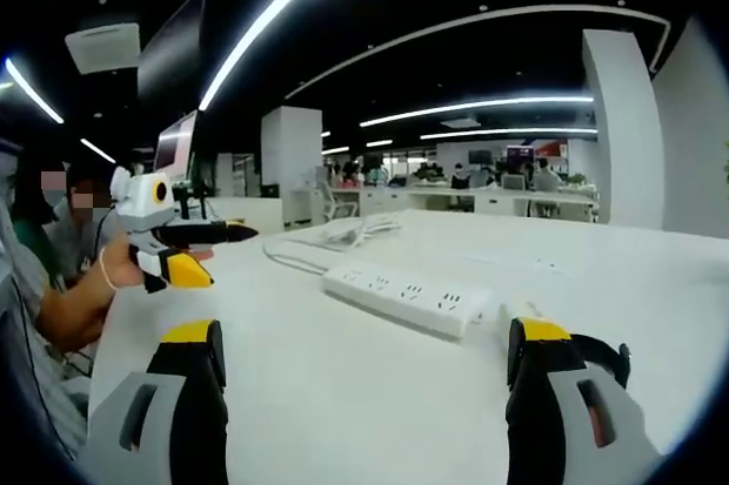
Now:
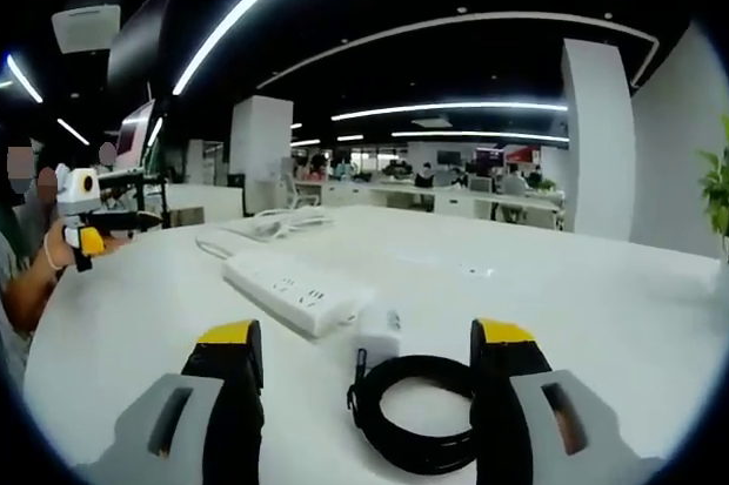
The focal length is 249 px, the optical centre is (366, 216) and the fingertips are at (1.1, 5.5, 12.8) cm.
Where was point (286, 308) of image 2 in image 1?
[421, 315]
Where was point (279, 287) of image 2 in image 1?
[407, 295]
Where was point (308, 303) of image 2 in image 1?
[448, 307]
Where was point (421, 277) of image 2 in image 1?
[513, 275]
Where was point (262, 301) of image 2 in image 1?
[386, 311]
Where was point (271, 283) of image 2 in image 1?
[397, 292]
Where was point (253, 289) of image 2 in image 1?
[375, 301]
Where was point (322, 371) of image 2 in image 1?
[478, 371]
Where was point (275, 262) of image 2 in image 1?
[375, 271]
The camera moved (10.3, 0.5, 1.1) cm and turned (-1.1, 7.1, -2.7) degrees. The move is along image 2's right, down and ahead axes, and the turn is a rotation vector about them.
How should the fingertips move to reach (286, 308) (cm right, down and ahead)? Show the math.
Same point in image 1: (421, 315)
Lens distortion: too large to triangulate
Depth by eye ≈ 22.7 cm
Right of the camera ≈ -8.0 cm
Down from the camera ≈ 9.2 cm
From the fingertips = (right, down, depth) − fingertips = (-8.0, 9.2, 22.7) − (1.1, 5.5, 12.8) = (-9.1, 3.7, 9.9) cm
If I closed now, would that point be between the fingertips? no
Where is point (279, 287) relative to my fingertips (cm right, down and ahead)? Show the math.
Same point in image 1: (407, 295)
Lens distortion: too large to triangulate
Depth by eye ≈ 25.2 cm
Right of the camera ≈ -9.5 cm
Down from the camera ≈ 7.7 cm
From the fingertips = (right, down, depth) − fingertips = (-9.5, 7.7, 25.2) − (1.1, 5.5, 12.8) = (-10.6, 2.2, 12.4) cm
If I closed now, would that point be between the fingertips? no
